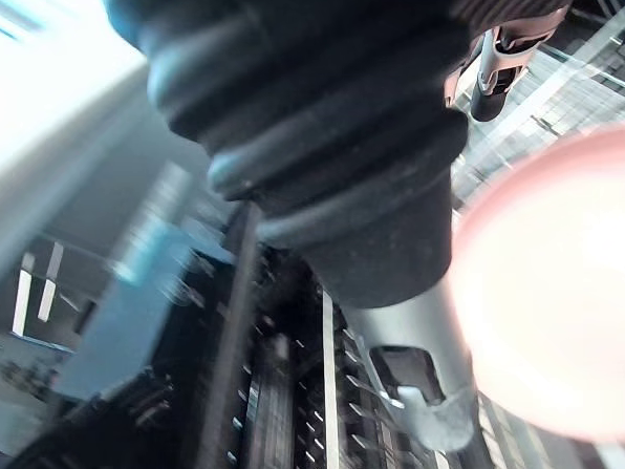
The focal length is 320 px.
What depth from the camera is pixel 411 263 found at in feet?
0.200

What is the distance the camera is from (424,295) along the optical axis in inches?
2.57

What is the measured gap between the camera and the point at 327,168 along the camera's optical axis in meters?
0.052

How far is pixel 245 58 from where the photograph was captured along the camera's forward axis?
47mm

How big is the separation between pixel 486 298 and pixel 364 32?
0.236m

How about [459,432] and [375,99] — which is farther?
[459,432]

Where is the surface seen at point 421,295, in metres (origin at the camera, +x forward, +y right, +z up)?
(0.065, 0.022, -0.013)

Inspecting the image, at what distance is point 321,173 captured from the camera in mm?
52

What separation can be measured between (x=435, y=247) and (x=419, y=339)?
0.022 metres

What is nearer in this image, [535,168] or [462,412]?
[462,412]

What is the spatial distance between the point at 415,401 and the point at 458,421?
0.016 metres

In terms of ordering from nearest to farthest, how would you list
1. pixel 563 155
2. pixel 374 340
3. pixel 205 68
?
pixel 205 68
pixel 374 340
pixel 563 155

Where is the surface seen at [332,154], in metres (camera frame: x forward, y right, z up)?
(0.051, 0.003, 0.013)

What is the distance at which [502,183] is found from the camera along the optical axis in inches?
9.28

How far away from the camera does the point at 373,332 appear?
0.072 meters

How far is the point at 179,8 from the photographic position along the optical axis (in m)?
0.045

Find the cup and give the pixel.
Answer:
(566, 303)
